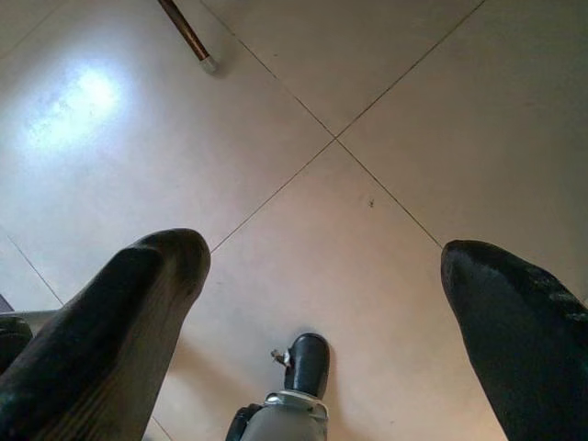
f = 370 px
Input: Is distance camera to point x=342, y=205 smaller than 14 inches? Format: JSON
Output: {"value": false}
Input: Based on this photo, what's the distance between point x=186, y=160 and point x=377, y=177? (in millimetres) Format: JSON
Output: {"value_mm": 353}
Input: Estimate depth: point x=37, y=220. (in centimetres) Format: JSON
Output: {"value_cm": 71.6}
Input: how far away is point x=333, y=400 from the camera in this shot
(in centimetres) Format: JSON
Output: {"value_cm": 64.9}
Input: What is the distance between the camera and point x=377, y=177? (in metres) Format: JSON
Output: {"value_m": 0.671}
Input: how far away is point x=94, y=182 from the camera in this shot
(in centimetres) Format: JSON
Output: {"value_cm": 71.1}
